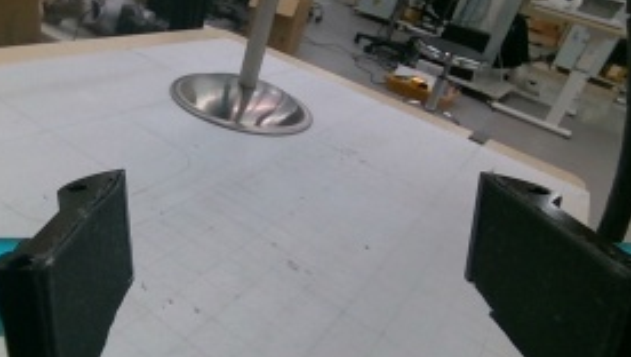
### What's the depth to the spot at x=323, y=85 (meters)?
The camera is 0.647 m from the spot at x=323, y=85.

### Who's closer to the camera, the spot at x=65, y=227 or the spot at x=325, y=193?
The spot at x=65, y=227.

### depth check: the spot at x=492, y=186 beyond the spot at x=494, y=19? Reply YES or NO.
NO

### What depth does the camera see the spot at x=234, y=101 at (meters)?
About 0.484 m from the camera.

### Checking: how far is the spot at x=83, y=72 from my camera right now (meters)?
0.466 m from the camera.

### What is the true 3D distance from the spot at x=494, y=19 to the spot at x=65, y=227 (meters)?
That's roughly 4.036 m.

